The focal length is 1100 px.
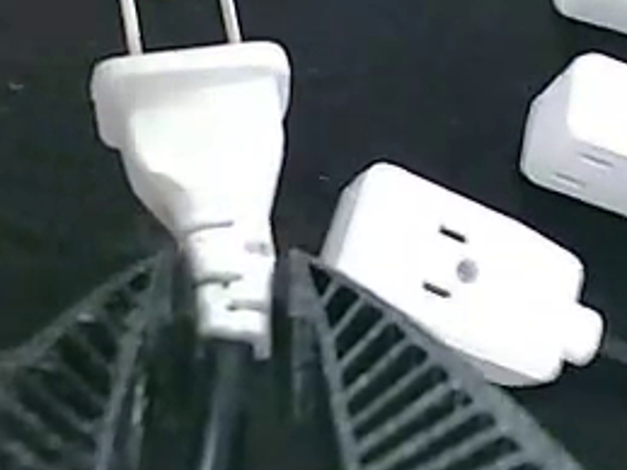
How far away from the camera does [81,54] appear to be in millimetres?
228

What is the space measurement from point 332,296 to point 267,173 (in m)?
0.020

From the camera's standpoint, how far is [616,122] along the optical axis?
22.0 centimetres

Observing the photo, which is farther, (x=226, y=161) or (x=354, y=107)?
(x=354, y=107)

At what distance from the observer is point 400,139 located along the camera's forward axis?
23.8 cm

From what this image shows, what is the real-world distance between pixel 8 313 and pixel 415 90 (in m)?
0.098

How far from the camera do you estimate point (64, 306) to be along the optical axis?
0.216 metres

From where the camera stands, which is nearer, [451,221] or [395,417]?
[395,417]

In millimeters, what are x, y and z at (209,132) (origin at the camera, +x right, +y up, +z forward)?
(-12, 12, 128)

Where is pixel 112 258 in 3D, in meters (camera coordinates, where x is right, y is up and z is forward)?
(-0.040, -0.005, 0.220)

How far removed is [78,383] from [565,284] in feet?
0.452

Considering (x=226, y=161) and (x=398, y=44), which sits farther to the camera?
(x=398, y=44)

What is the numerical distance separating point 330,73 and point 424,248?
4.9 cm

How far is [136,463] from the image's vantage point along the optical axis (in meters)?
0.102

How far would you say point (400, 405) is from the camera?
102 mm

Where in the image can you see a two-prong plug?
(190,134)

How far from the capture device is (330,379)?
106mm

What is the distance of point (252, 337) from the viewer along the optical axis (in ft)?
0.392
